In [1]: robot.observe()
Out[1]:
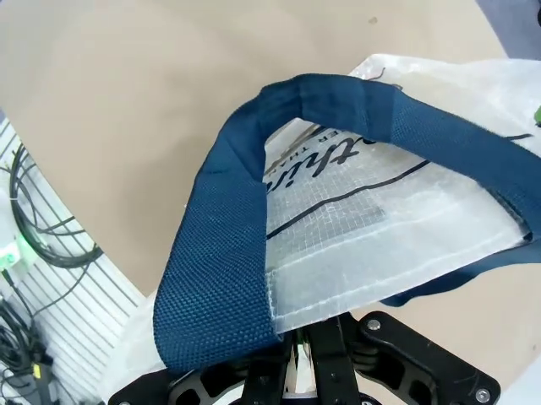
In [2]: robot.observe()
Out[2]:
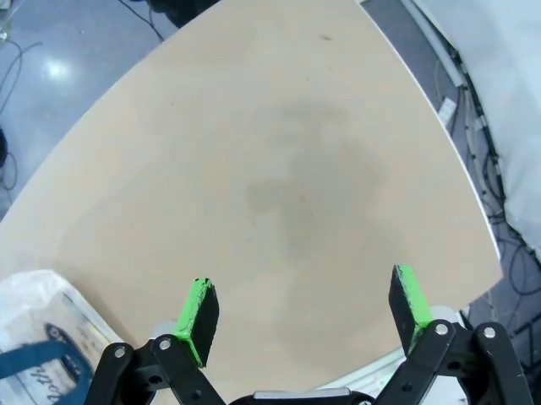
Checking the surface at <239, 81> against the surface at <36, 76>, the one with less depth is the surface at <239, 81>.
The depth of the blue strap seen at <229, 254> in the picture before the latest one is 90mm.
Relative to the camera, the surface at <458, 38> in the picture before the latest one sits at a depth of 316mm.
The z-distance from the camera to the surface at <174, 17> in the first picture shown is 275mm.
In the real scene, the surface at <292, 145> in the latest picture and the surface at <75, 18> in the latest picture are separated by 1793mm, point to point.
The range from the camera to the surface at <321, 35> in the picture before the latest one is 300mm.
